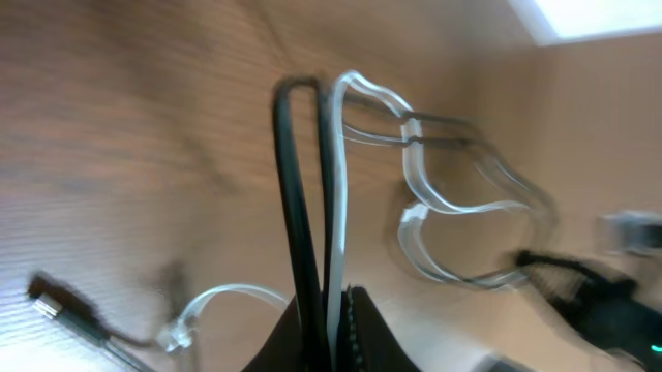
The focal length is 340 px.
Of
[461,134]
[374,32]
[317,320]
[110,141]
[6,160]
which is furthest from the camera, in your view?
[461,134]

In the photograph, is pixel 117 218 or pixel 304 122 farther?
pixel 304 122

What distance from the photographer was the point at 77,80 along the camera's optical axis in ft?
0.55

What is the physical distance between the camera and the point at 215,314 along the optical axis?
0.25 m

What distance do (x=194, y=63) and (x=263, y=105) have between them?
0.188ft

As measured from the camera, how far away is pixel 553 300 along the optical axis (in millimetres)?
324

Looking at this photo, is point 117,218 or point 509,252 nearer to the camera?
point 117,218

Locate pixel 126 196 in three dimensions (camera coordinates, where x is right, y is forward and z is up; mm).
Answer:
(-120, 193, -6)

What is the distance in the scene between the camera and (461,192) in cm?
58.0

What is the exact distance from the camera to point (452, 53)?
1.541ft

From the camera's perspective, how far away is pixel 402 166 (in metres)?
0.42

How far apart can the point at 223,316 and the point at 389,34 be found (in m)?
0.31

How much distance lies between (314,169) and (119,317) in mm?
183

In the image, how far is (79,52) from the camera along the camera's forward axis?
16.7 cm

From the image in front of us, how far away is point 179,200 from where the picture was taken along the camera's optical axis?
0.712 ft

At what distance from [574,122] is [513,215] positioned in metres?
0.26

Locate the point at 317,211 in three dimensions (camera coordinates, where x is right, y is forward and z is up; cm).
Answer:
(-1.5, 31.6, -2.3)
